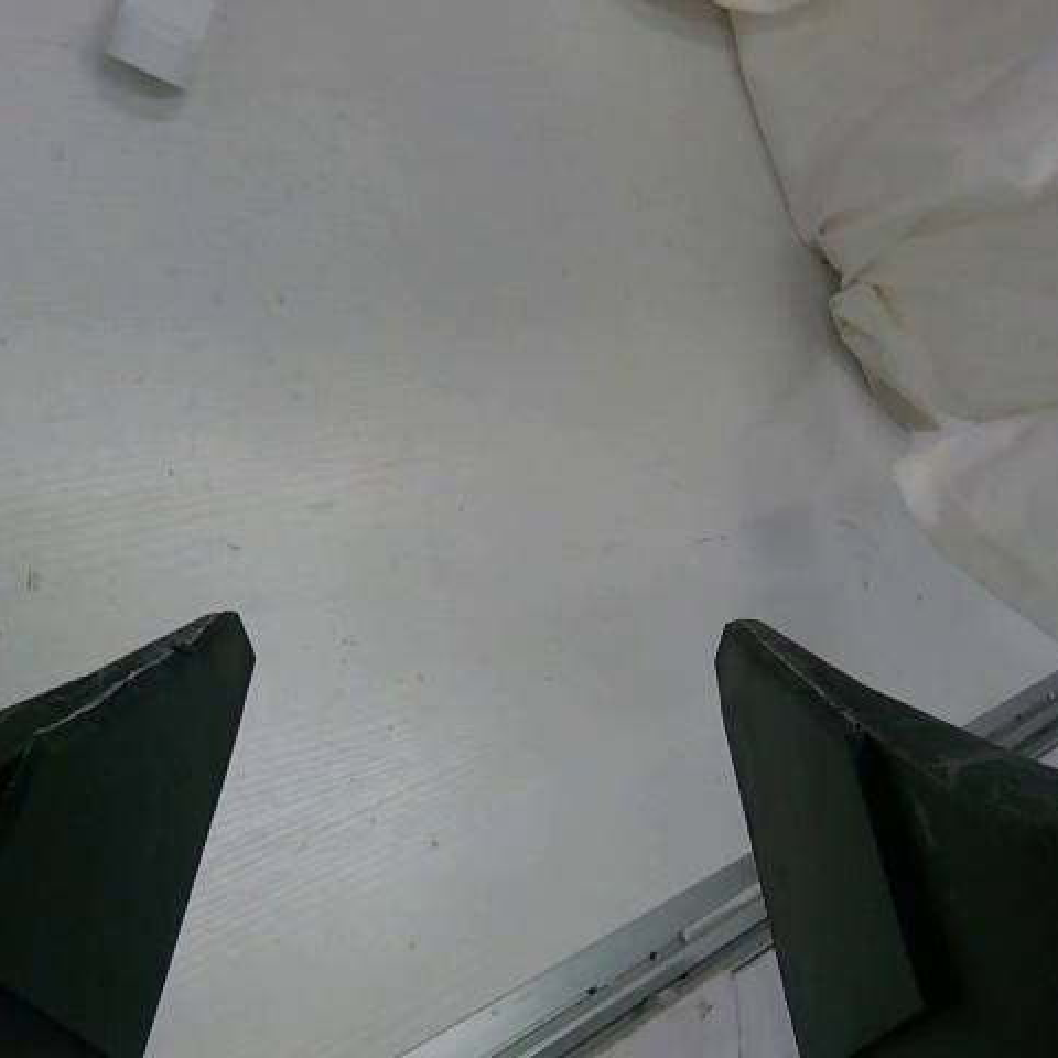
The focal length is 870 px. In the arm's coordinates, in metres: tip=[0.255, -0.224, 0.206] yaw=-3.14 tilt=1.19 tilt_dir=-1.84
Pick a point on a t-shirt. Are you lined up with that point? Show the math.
T-shirt: at (1034, 243)
Spot straight below the gripper: (199, 681)
Error right in the picture ≈ 0.334 m
Error up in the picture ≈ 0.211 m
Picture right, in the arm's axes = (cos(yaw), sin(yaw)) = (cos(-3.14), sin(-3.14)) = (-1.000, -0.002)
Picture up, in the arm's axes = (-sin(yaw), cos(yaw)) = (0.002, -1.000)
Move = error right × picture right + error up × picture up = 0.334 × (-1.000, -0.002) + 0.211 × (0.002, -1.000) = (-0.334, -0.212) m
Target = tip + move = (0.255, -0.224) + (-0.334, -0.212) = (-0.079, -0.436) m
Length of the move = √((-0.334)² + (-0.212)²) = 0.396 m
Lined up (within 0.02 m)? 0.396 ≥ 0.02, so no
